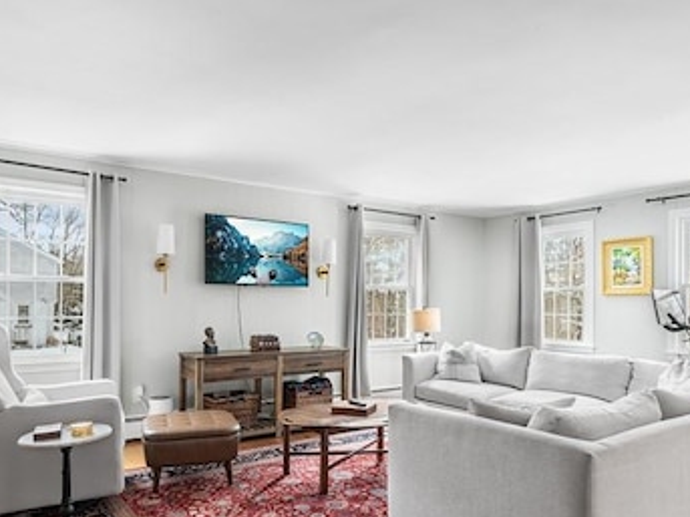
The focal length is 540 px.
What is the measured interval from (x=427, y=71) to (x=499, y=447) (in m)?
1.90

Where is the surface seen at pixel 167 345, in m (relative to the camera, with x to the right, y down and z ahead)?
(-1.62, 0.81, 4.85)

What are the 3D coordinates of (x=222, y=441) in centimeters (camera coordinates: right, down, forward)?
(-78, 117, 333)

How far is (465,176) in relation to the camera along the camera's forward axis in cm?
516

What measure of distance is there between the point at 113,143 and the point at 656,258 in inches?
209

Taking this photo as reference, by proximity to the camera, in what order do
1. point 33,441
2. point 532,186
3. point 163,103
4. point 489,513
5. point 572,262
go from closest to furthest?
point 489,513, point 33,441, point 163,103, point 532,186, point 572,262

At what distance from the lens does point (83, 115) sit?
139 inches

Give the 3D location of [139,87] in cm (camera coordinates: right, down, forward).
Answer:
(-115, -94, 310)

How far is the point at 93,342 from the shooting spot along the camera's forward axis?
14.4 ft

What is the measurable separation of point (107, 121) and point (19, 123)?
0.63m

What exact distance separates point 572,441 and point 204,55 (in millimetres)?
2360

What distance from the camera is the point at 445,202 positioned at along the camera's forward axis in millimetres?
6492

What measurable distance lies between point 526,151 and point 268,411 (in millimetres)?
3236

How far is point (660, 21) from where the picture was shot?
2380 mm

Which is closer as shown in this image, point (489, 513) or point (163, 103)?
point (489, 513)

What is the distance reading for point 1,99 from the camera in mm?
3274

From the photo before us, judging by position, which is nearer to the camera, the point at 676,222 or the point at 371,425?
the point at 371,425

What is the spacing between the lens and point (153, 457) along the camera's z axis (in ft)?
10.5

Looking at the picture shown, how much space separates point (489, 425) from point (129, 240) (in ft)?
12.1

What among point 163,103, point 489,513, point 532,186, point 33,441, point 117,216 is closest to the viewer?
point 489,513

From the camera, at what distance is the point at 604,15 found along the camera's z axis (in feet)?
7.66

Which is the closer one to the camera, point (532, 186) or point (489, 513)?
point (489, 513)

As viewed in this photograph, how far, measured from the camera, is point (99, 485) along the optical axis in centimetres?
301
